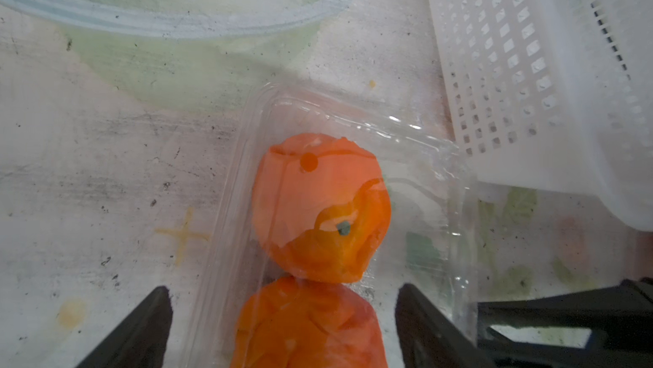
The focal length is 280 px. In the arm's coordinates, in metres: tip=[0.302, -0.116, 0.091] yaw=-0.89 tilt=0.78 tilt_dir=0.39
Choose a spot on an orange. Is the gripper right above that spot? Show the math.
Orange: at (309, 345)
Spot straight below the gripper: (251, 269)
Gap right in the image: about 0.018 m
Gap up in the image: about -0.022 m
Image right, in the arm's axes = (cos(yaw), sin(yaw)) = (cos(-0.89), sin(-0.89)) = (0.629, -0.777)
Image up, in the arm's axes = (-sin(yaw), cos(yaw)) = (0.777, 0.629)
Move = gap right * image right + gap up * image up = 0.018 * (0.629, -0.777) + (-0.022) * (0.777, 0.629) = (-0.006, -0.028) m
Target = tip + move = (0.302, -0.116) + (-0.006, -0.028) = (0.296, -0.144) m
Length of the move = sqrt((-0.006)^2 + (-0.028)^2) = 0.029 m
Lined up (within 0.02 m)? 0.029 >= 0.02, so no
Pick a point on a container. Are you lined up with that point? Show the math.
Container: at (427, 253)
Spot straight below the gripper: (251, 269)
Gap right in the image: about 0.130 m
Gap up in the image: about 0.004 m
Image right, in the arm's axes = (cos(yaw), sin(yaw)) = (cos(-0.89), sin(-0.89)) = (0.629, -0.777)
Image up, in the arm's axes = (-sin(yaw), cos(yaw)) = (0.777, 0.629)
Move = gap right * image right + gap up * image up = 0.130 * (0.629, -0.777) + 0.004 * (0.777, 0.629) = (0.085, -0.098) m
Target = tip + move = (0.302, -0.116) + (0.085, -0.098) = (0.387, -0.214) m
Length of the move = sqrt(0.085^2 + (-0.098)^2) = 0.130 m
Lined up (within 0.02 m)? 0.130 >= 0.02, so no
